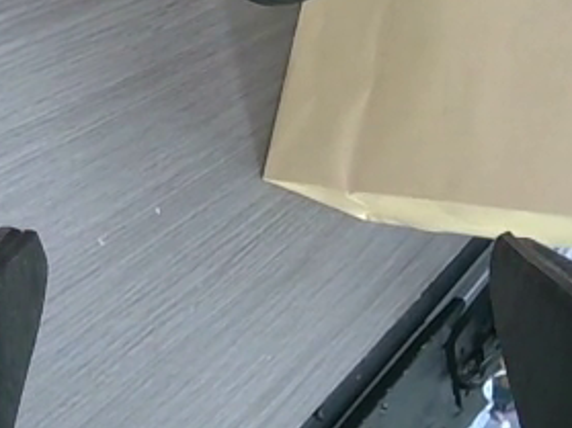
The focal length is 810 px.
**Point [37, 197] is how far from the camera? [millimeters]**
318 millimeters

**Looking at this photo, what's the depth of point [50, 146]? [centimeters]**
31.9 centimeters

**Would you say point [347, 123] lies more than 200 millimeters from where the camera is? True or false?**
true

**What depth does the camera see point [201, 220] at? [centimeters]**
39.6 centimeters

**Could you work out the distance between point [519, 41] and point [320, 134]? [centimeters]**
11.0 centimeters

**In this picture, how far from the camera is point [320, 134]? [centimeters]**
41.3 centimeters

